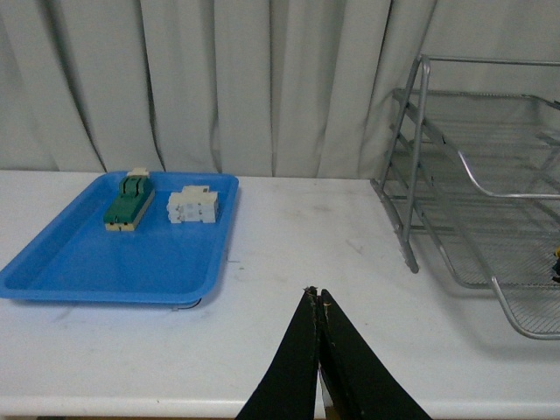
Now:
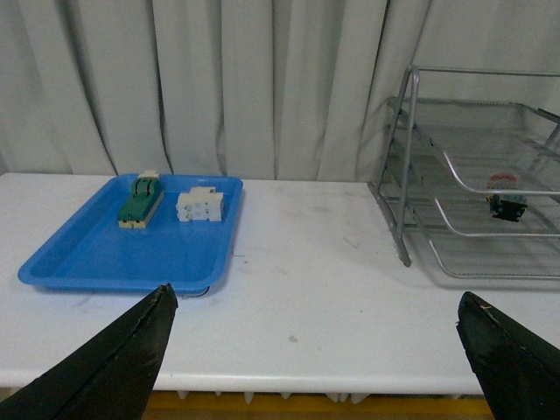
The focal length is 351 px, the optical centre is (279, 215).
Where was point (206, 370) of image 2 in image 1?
[197, 395]
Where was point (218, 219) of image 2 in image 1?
[212, 220]
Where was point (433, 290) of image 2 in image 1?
[443, 299]
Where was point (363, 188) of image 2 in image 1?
[366, 186]
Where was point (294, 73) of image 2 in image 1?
[293, 64]
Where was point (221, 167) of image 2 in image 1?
[216, 163]
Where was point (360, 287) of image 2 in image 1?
[365, 296]
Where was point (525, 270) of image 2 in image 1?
[541, 277]
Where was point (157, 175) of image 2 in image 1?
[146, 173]
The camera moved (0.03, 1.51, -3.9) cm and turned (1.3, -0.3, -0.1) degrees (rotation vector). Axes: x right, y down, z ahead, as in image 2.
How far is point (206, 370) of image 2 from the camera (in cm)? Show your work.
In image 1: (197, 395)
Lens distortion: small
Without the rotation = (197, 395) rotated by (-1.3, 0.3, 0.1) degrees = (198, 405)
Parallax in y = 405 - 370 = 35 px
Pixels from centre = 405 - 215 = 190 px
Depth = (focal length · move down - pixels from centre · move ahead) / parallax = (351 · 1.51 - 190 · (-3.9)) / 35 = (530.01 - (-741)) / 35 = 1271.01 / 35 = 36.3 cm
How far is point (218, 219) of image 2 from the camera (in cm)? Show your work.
In image 1: (212, 220)
Lens distortion: small
Without the rotation = (212, 220) rotated by (-1.3, 0.3, 0.1) degrees = (214, 228)
Parallax in y = 228 - 219 = 9 px, too small to triangulate
Estimated depth ≈ 59.9 cm
